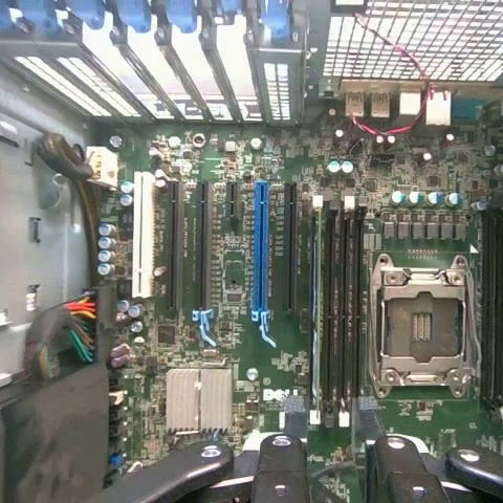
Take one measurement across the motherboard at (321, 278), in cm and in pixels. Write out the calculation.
True span: about 25.5 cm
Opposite edges: (320, 116), (324, 465)
Apparent span = sqrt((324 - 320)^2 + (465 - 116)^2) = 349 px
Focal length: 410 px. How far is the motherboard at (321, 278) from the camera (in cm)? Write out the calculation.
Depth = focal length * true span / apparent span = 410 * 25.5 / 349 = 30.0 cm
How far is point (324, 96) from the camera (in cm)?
28.1
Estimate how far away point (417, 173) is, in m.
0.304
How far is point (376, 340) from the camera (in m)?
0.299
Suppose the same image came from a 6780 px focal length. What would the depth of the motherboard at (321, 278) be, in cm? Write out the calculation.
Depth = focal length * true span / apparent span = 6780 * 25.5 / 349 = 495.4 cm
